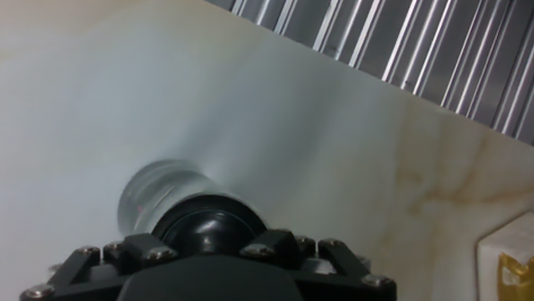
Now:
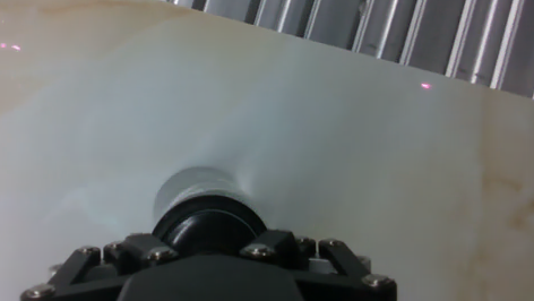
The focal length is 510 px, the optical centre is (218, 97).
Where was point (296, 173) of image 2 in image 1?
[257, 165]
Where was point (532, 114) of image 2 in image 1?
[440, 120]
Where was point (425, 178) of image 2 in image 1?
[357, 171]
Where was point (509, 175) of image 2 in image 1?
[415, 169]
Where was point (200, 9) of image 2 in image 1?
out of view
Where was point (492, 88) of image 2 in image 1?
[414, 94]
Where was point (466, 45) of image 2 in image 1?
[403, 54]
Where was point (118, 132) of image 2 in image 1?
[89, 119]
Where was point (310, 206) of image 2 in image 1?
[264, 196]
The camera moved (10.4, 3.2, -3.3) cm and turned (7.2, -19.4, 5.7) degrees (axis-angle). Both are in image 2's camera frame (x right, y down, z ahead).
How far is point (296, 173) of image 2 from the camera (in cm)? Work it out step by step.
Match in image 1: (257, 165)
Lens distortion: small
Without the rotation = (257, 165) rotated by (-7.2, 19.4, -5.7) degrees = (457, 228)
Disparity in x = 457 - 296 = 161 px
Pixels from centre = 457 - 218 = 239 px
Depth = (focal length * move right - pixels from centre * move ahead) / disparity = (510 * 10.4 - 239 * (-3.3)) / 161 = (5304 - (-788.7)) / 161 = 6092.7 / 161 = 37.8 cm
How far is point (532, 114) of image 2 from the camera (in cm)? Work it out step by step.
Match in image 1: (440, 120)
Lens distortion: small
Without the rotation = (440, 120) rotated by (-7.2, 19.4, -5.7) degrees = (703, 161)
Disparity in x = 703 - 532 = 171 px
Pixels from centre = 703 - 218 = 485 px
Depth = (focal length * move right - pixels from centre * move ahead) / disparity = (510 * 10.4 - 485 * (-3.3)) / 171 = (5304 - (-1600.5)) / 171 = 6904.5 / 171 = 40.4 cm
